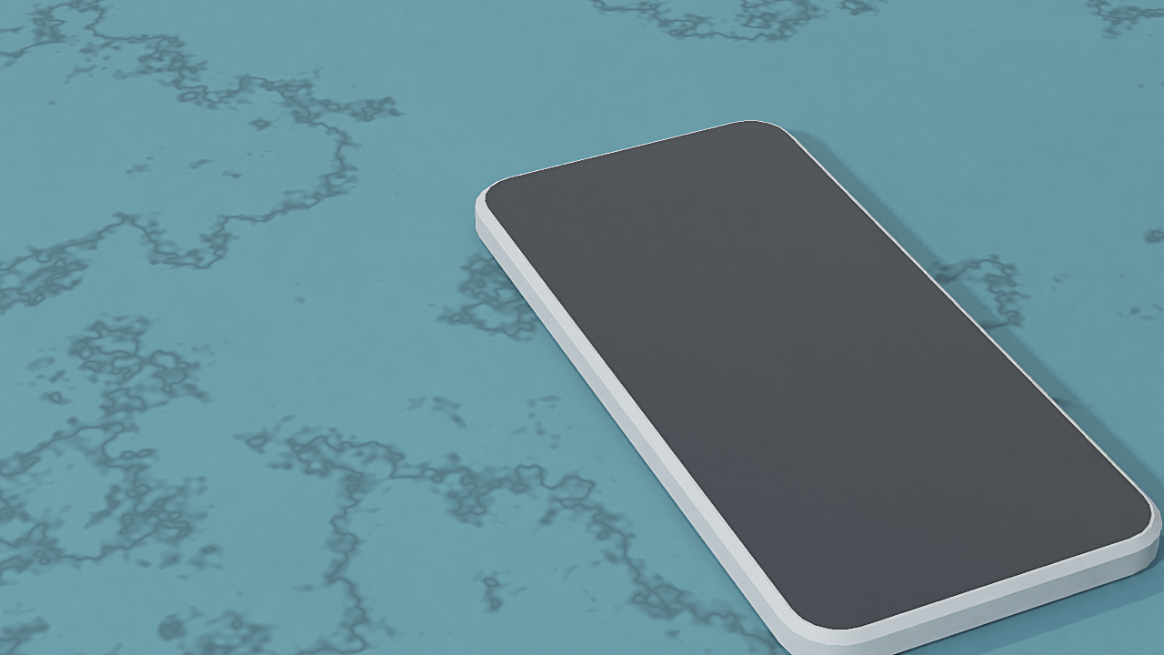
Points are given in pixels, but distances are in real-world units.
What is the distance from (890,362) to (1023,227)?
0.066 metres

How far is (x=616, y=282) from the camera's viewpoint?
46.1cm

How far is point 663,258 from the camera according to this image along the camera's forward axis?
467 mm

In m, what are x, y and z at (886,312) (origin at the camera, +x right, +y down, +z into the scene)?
(0.057, -0.003, 0.452)

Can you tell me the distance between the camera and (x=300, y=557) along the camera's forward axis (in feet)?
1.346

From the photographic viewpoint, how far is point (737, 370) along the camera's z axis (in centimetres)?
43.8

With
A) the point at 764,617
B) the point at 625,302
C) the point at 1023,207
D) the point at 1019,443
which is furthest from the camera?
the point at 1023,207

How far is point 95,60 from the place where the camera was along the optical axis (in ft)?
1.788

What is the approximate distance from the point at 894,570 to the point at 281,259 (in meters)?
0.151

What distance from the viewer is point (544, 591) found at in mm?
403

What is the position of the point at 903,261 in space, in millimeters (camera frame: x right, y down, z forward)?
(62, -13, 466)

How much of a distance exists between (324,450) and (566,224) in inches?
2.94

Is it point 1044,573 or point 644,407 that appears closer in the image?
point 1044,573

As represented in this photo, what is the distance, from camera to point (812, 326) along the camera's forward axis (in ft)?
1.473

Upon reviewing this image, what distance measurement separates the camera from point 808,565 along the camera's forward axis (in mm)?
396

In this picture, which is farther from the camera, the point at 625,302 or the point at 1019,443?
the point at 625,302

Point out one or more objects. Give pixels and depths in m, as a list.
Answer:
- phone (812, 393): 0.433 m

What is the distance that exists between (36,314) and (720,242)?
134 millimetres
